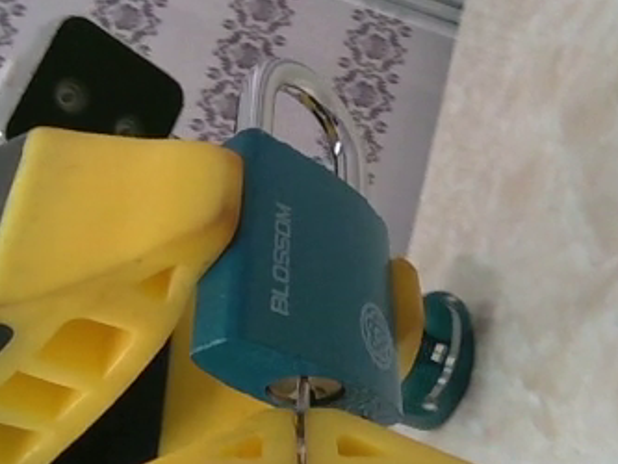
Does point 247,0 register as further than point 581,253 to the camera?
Yes

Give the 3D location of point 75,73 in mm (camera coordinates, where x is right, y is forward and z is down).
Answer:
(-59, 180, -40)

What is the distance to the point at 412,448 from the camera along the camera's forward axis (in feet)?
0.264

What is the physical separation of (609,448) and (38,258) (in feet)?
0.961

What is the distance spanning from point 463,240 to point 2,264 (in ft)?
1.631

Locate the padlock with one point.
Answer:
(296, 273)

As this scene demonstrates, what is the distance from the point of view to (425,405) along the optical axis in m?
0.465

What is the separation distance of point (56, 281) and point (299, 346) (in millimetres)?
33

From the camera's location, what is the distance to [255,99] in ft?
0.421

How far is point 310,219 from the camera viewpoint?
0.108 meters

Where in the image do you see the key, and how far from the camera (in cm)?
(299, 433), 8.4 cm

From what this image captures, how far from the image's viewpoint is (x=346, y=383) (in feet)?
0.333

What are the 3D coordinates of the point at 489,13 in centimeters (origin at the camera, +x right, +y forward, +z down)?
(16.5, 65.8, -20.0)

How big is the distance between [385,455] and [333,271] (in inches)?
1.33

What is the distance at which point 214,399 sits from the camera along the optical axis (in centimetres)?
13.9

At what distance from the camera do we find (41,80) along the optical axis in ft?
0.573

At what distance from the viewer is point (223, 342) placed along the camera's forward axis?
3.64 inches

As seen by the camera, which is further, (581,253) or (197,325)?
(581,253)

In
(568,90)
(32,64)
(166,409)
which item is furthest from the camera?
(568,90)
